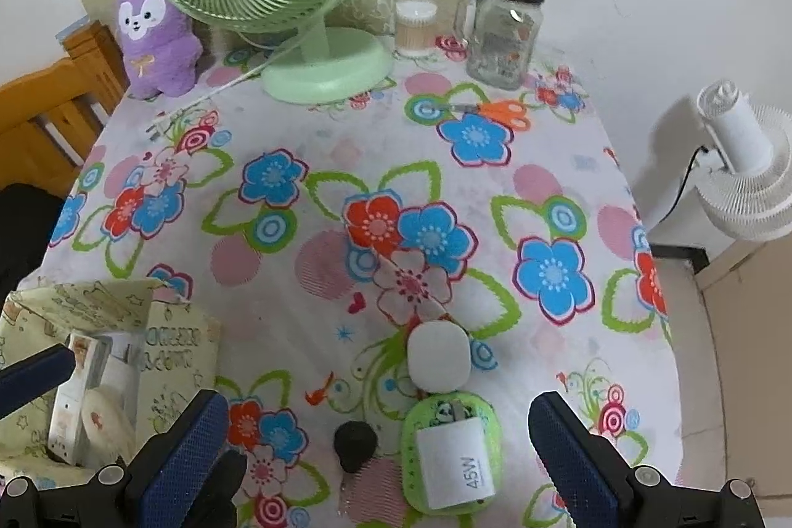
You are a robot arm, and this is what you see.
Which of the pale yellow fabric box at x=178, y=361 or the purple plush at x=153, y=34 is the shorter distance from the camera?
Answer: the pale yellow fabric box
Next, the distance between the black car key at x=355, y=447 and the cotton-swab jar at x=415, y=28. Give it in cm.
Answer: 47.7 centimetres
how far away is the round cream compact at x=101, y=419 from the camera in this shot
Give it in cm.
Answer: 23.4 centimetres
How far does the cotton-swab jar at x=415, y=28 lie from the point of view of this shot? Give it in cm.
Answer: 40.3 centimetres
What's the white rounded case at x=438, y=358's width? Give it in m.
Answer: 0.048 metres
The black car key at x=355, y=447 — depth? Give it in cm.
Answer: 26.2 centimetres
